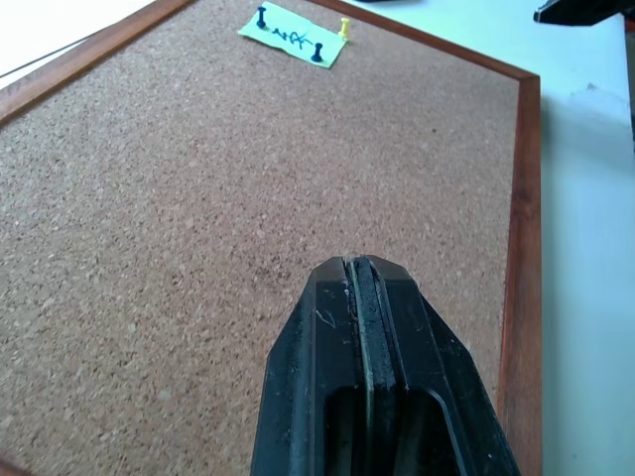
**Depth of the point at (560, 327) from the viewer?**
17.6 centimeters

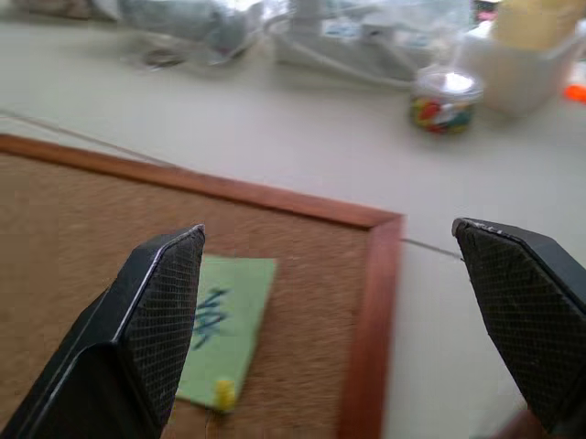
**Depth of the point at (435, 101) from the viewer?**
31.4 centimeters

